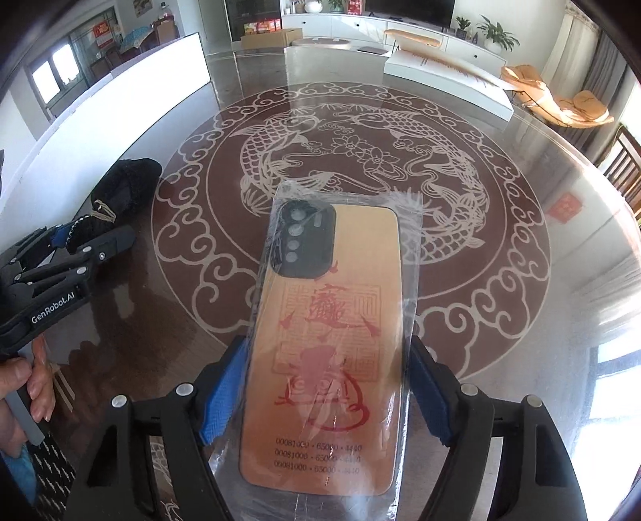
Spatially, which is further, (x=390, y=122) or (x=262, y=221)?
(x=390, y=122)

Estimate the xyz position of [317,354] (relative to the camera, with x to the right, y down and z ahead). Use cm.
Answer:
(-0.3, 3.4, 10.2)

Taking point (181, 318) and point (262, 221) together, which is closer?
point (181, 318)

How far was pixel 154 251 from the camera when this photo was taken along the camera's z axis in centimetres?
14.7

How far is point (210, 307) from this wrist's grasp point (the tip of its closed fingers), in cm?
6.9

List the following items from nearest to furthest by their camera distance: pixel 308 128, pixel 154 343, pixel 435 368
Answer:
pixel 435 368 → pixel 154 343 → pixel 308 128

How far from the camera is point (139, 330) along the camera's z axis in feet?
0.406

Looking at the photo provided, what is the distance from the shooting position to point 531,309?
12.6 centimetres

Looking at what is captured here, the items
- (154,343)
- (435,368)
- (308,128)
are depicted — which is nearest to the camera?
(435,368)

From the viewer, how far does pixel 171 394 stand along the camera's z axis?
0.216ft

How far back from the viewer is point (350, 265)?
119 millimetres

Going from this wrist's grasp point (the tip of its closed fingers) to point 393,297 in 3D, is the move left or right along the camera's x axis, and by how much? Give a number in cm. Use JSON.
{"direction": "right", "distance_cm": 3.1}

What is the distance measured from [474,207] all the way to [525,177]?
11.3 cm

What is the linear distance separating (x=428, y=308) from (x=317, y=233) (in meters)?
0.074

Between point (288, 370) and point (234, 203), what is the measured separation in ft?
0.395

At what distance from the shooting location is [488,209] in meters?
0.160

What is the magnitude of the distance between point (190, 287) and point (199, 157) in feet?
0.428

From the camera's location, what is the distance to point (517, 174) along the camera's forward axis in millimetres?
183

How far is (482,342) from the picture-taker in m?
0.120

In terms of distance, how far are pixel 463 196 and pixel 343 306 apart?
0.449ft

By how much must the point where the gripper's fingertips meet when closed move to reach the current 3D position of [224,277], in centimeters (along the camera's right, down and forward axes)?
(-6.0, -3.5, 0.9)

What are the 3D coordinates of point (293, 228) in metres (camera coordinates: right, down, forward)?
(-0.016, -0.025, 0.128)

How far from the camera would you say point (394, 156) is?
7.10 inches

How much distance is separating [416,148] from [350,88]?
5.41 inches

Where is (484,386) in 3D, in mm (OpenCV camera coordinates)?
(91, 63, 109)

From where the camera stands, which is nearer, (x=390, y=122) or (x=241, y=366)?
(x=241, y=366)

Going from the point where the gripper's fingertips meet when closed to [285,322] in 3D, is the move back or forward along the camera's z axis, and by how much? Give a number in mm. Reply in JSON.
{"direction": "back", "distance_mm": 21}
